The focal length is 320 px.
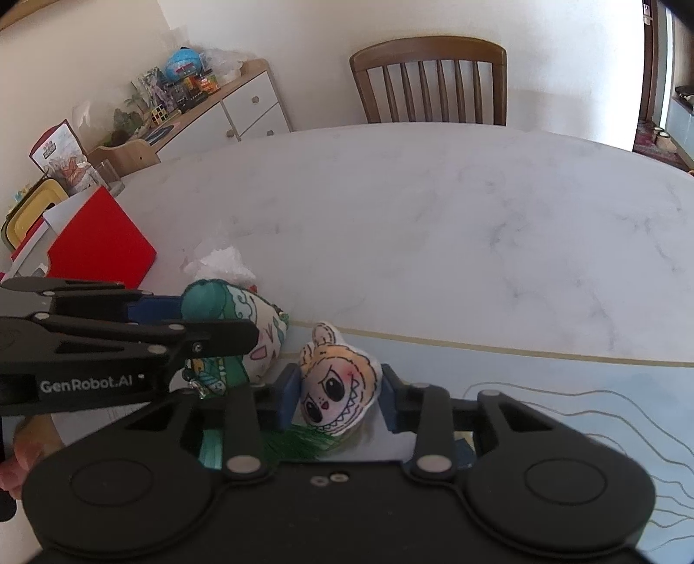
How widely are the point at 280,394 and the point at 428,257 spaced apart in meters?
0.16

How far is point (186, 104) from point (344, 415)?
970mm

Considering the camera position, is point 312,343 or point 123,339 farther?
point 312,343

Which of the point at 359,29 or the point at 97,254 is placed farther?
the point at 359,29

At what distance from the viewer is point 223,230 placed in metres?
0.32

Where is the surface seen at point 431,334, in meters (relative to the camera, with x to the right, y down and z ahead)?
(0.055, 0.023, 0.188)

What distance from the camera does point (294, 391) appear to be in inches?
4.59

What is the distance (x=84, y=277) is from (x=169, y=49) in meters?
1.16

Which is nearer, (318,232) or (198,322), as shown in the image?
(198,322)

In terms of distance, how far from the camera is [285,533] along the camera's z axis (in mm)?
40

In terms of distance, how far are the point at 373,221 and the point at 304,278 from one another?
7.5cm

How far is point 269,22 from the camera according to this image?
0.76 m

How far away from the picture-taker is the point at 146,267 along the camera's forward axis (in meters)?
0.31

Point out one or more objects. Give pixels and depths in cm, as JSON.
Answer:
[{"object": "light blue mat", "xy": [542, 391], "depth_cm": 14.7}, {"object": "cream plush monster-face charm", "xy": [336, 386], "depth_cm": 12.8}, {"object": "red box", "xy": [100, 243], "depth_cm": 25.4}]

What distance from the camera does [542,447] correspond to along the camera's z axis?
0.181 ft

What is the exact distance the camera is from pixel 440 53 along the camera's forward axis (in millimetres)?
678

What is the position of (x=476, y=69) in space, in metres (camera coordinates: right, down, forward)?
(0.382, -0.636, 0.684)

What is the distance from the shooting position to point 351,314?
0.696 feet
